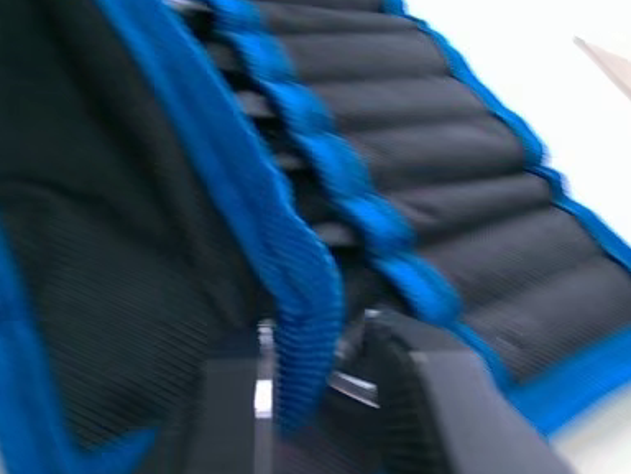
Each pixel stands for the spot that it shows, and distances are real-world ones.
**Question:** Pixel column 276, row 283 to pixel column 35, row 468, how far? Tell me briefly.
**Answer:** Roughly 0.051 m in a straight line.

**Question:** Please determine how far apart pixel column 135, row 79 and pixel column 526, row 349 are. Answer in a sentence.
**Answer:** The distance is about 0.101 m.

**Question:** Measure pixel column 388, row 86 to pixel column 414, row 302, straight line. Answer in a sentence.
**Answer:** It's about 0.079 m.

**Question:** Work out how far pixel column 91, row 45 is from the camera's viewpoint. Answer in a sentence.
**Answer:** It's roughly 0.140 m from the lens.

